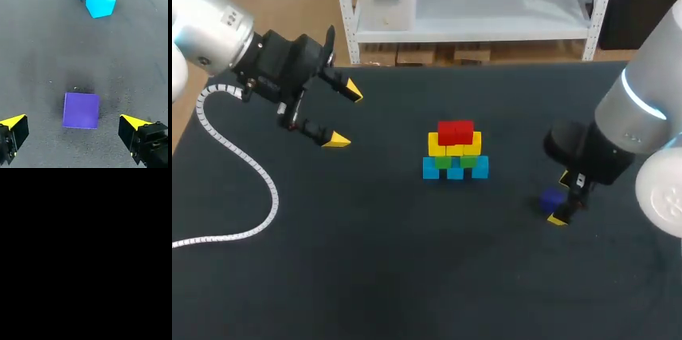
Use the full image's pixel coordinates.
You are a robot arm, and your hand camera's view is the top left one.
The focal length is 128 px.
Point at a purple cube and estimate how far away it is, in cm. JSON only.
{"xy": [81, 110], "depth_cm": 10.2}
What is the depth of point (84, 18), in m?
0.17
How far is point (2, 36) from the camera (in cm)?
15.8
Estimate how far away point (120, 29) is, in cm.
16.1
